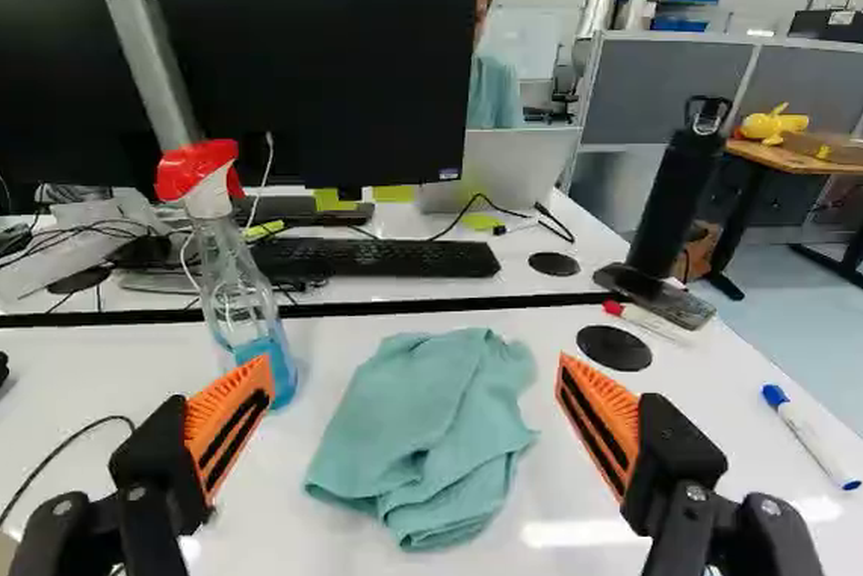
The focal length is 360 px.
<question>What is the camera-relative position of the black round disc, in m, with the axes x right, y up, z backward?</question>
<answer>(0.269, -0.083, -0.475)</answer>
